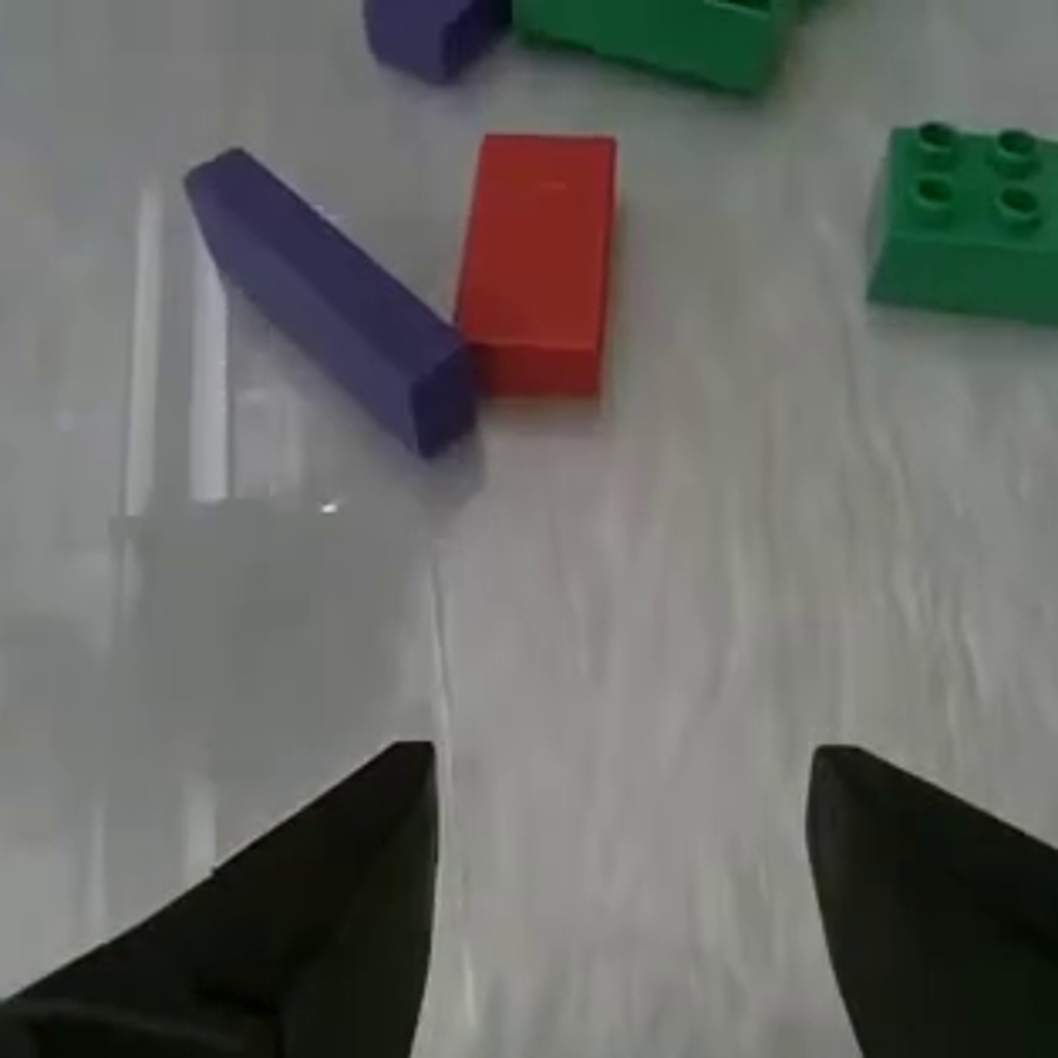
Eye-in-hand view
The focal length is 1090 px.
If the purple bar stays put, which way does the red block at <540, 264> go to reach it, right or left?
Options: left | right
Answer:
left
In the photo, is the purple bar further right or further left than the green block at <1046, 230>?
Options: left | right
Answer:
left
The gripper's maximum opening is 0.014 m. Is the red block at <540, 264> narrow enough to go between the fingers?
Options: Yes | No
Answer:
No
